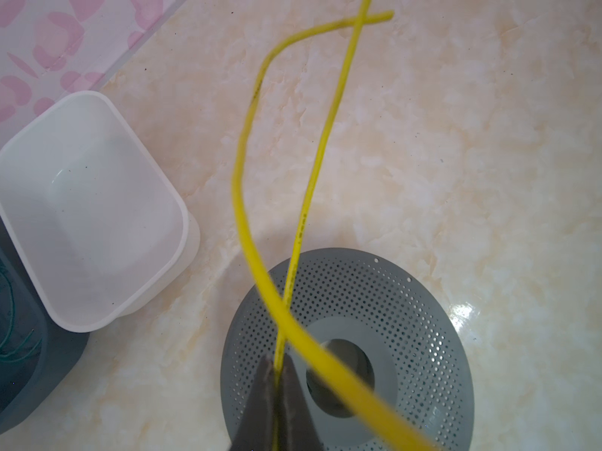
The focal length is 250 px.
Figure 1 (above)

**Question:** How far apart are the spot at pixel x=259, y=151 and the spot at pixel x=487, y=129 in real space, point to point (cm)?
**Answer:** 28.1 cm.

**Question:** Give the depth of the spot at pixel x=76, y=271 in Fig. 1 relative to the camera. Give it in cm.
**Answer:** 27.7 cm.

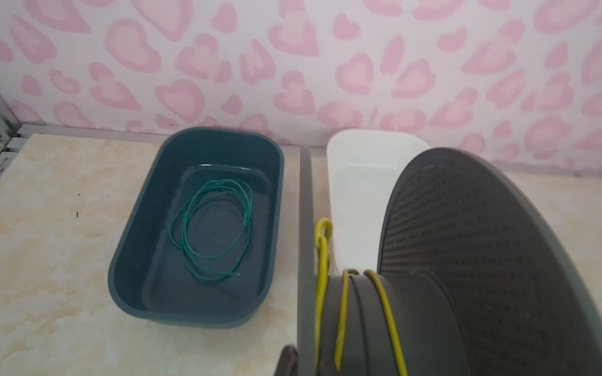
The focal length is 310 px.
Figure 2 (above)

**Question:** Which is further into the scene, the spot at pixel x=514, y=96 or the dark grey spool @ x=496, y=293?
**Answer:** The spot at pixel x=514, y=96.

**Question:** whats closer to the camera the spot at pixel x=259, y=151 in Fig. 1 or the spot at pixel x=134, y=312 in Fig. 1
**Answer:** The spot at pixel x=134, y=312 in Fig. 1.

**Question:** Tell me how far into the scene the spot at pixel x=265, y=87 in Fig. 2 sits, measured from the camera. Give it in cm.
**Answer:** 46.7 cm.

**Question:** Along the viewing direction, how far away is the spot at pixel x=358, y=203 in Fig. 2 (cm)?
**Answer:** 46.5 cm.

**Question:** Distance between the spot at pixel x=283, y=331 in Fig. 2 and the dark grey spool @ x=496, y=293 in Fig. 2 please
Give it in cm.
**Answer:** 29.7 cm.

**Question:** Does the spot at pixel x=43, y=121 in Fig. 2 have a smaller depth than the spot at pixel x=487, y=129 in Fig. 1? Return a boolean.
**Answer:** False

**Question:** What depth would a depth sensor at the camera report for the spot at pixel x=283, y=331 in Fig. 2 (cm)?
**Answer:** 35.3 cm.

